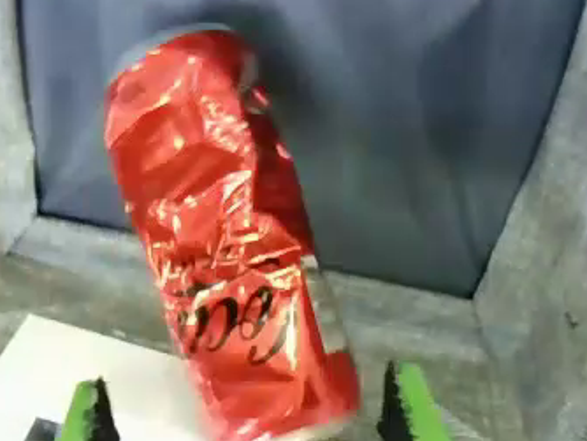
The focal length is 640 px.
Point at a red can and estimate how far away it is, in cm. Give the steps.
Location: (231, 241)
Edges: (164, 42), (288, 436)
Span in pixels = sqrt((288 - 164)**2 + (436 - 42)**2) = 413 px
Physical span ~ 13.4 cm
Depth = focal length * physical span / span in pixels = 640 * 13.4 / 413 = 20.8 cm
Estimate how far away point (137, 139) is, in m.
0.199
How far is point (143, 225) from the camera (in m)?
0.208
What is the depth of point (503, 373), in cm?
26.0
